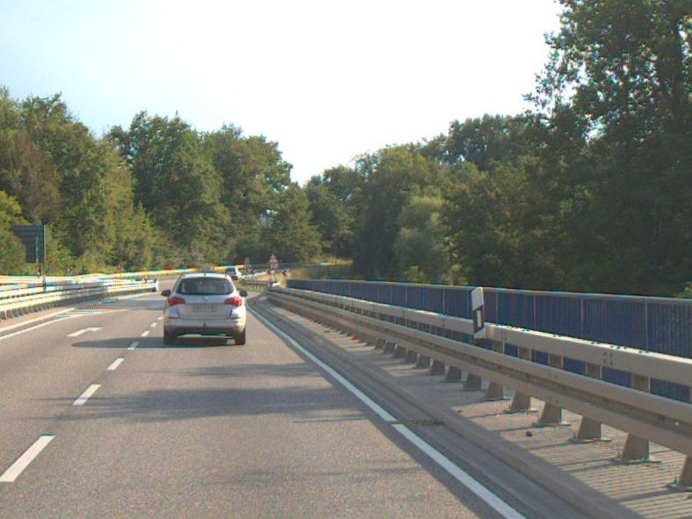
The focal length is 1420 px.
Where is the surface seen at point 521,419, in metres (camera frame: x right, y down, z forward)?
(1.66, 1.45, 13.64)

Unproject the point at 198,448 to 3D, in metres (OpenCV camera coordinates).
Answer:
(-1.25, 1.53, 11.99)

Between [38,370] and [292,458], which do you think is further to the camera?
[38,370]

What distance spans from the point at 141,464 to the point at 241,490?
1.31 metres

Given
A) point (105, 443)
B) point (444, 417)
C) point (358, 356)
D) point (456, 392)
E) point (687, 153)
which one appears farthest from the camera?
point (687, 153)

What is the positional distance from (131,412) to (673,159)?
68.7 meters

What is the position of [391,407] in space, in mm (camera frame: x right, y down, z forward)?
(490, 1548, 15712)

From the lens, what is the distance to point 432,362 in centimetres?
2045

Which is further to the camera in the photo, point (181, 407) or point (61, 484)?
point (181, 407)

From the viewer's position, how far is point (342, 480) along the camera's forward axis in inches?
407

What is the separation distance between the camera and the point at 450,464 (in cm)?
1117

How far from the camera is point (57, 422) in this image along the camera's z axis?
541 inches

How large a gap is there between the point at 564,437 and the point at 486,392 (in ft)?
13.1

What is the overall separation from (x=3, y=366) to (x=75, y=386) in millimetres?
3678

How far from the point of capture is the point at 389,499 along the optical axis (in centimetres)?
955

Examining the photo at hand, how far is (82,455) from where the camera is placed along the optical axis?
11.5 meters

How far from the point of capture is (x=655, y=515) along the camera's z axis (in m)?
8.65

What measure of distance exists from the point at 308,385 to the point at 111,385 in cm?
259

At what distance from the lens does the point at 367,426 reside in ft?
45.7

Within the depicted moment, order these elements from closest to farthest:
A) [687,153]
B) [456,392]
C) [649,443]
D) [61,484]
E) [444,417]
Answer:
[61,484]
[649,443]
[444,417]
[456,392]
[687,153]

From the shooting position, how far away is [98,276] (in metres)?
77.9

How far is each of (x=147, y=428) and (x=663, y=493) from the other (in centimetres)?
567

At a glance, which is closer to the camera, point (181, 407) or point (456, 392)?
point (181, 407)
